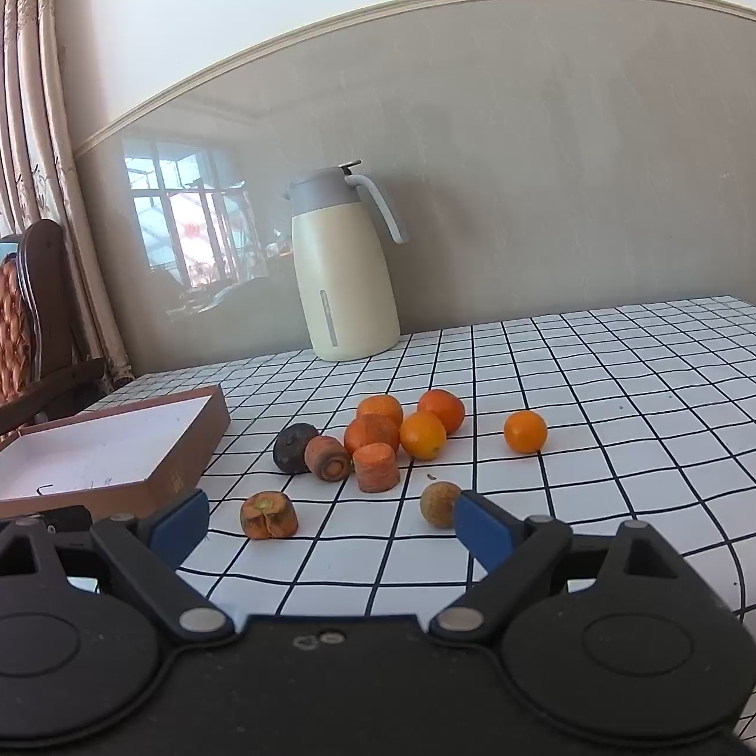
the small brownish fruit at (x=267, y=516), width
Report lengths in centimeters. A rough figure will do. Write numbers in words.
=> Four centimetres.
Looking at this photo, what's the depth of the small brownish fruit at (x=267, y=516), in centimeters? A rough figure will do. Write numbers in words.
=> Twenty-six centimetres.
